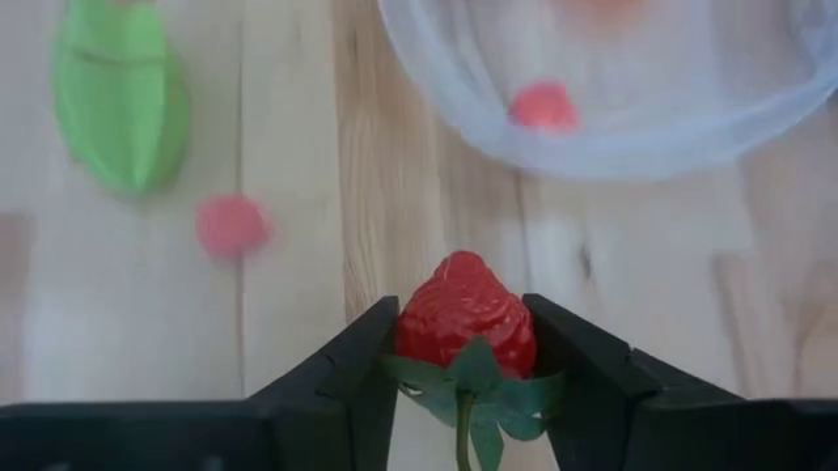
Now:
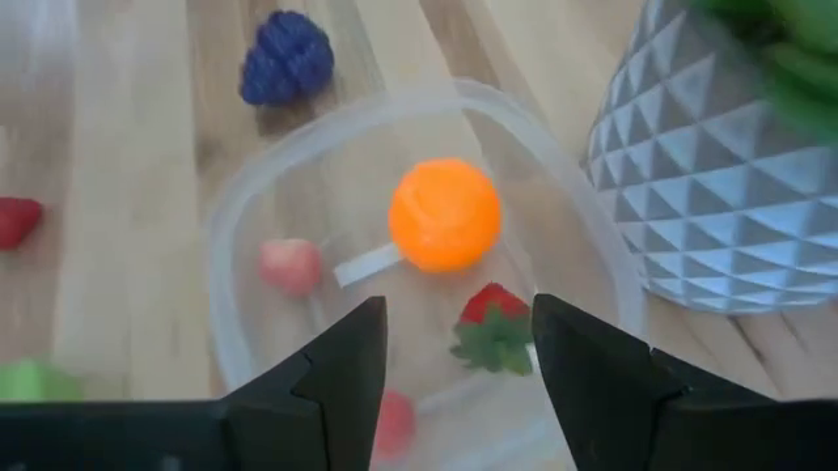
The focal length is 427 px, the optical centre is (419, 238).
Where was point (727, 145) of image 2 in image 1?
out of view
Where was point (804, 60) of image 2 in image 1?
out of view
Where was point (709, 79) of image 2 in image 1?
out of view
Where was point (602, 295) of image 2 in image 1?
[784, 82]
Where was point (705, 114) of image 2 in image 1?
out of view
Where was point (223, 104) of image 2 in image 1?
out of view
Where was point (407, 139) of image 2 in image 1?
out of view
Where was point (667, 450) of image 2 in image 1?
on the gripper
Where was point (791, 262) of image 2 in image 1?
out of view
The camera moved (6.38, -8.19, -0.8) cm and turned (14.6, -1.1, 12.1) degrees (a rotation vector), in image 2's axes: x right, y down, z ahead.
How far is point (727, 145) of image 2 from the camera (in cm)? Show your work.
Match in image 1: out of view, so can't triangulate
Estimated depth: about 11.8 cm
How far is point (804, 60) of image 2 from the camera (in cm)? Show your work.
Match in image 1: out of view, so can't triangulate
Estimated depth: about 9.4 cm
